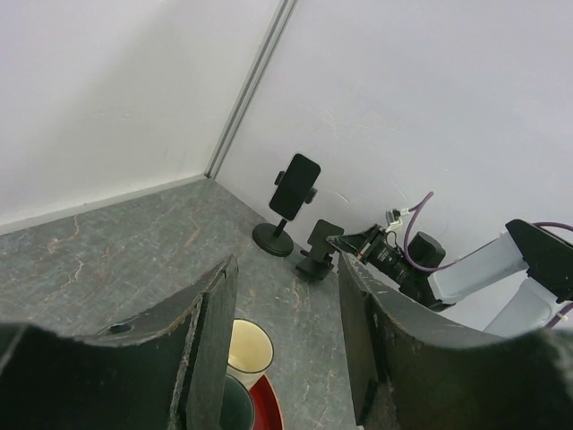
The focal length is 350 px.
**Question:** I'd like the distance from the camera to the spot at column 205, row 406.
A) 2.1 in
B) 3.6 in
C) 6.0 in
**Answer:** B

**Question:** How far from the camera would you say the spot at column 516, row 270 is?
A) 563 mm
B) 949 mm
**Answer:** A

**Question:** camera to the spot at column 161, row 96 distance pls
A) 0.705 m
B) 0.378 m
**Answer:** A

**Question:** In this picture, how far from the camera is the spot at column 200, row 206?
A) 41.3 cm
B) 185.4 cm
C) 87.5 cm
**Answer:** C

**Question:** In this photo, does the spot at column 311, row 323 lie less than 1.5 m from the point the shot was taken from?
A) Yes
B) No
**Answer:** A

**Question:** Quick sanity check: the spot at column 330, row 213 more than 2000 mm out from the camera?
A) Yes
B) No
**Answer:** B

